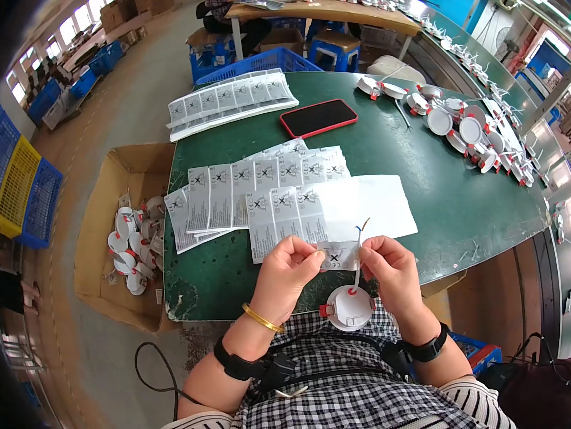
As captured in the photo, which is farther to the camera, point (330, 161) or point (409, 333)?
point (330, 161)

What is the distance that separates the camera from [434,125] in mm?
426

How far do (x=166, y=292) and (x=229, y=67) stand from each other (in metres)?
1.388

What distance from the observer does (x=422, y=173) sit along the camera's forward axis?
1.307ft

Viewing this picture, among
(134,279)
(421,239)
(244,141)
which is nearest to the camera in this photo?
(421,239)

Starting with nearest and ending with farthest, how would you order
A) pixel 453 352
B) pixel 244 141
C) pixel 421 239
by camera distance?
pixel 453 352, pixel 421 239, pixel 244 141

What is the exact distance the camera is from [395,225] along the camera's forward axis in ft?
1.161

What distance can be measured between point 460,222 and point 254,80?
592 millimetres

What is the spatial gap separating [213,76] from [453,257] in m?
1.470

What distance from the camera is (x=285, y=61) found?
49.25 inches

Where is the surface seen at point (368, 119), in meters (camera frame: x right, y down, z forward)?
(0.189, -0.223, 0.453)

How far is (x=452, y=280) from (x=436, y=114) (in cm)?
79.9

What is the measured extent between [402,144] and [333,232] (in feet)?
0.899

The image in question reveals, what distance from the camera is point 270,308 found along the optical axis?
0.798ft

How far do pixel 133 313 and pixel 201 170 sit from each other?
0.456 meters

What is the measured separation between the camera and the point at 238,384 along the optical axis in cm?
22.5

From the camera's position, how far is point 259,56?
47.50 inches

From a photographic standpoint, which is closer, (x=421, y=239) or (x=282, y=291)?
(x=282, y=291)

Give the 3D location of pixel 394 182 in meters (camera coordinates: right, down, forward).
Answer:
(0.213, -0.064, 0.388)

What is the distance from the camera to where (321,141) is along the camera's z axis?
42.4cm

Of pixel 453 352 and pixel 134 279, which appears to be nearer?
pixel 453 352

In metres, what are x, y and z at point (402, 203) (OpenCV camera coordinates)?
(0.221, -0.021, 0.371)

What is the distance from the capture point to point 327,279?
33.1 cm
